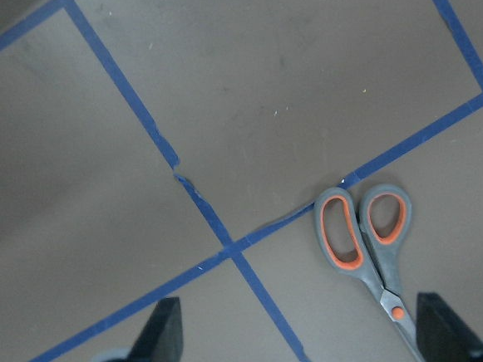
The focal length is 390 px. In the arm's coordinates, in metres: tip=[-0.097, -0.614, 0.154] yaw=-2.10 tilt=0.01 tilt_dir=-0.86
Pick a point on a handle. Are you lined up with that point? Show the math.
Handle: pixel (385, 247)
Where the gripper would land: (283, 216)
Gap right in the image ≈ 0.081 m
Gap up in the image ≈ -0.027 m
Image right, in the arm's axes = (cos(yaw), sin(yaw)) = (cos(-2.10), sin(-2.10)) = (-0.505, -0.863)
Image up, in the arm's axes = (-sin(yaw), cos(yaw)) = (0.863, -0.505)
Move = gap right * image right + gap up * image up = 0.081 * (-0.505, -0.863) + (-0.027) * (0.863, -0.505) = (-0.064, -0.056) m
New position = tip + move = (-0.097, -0.614) + (-0.064, -0.056) = (-0.161, -0.670) m
Distance to move = sqrt((-0.064)^2 + (-0.056)^2) = 0.085 m
Lined up (within 0.02 m)? 0.085 >= 0.02, so no
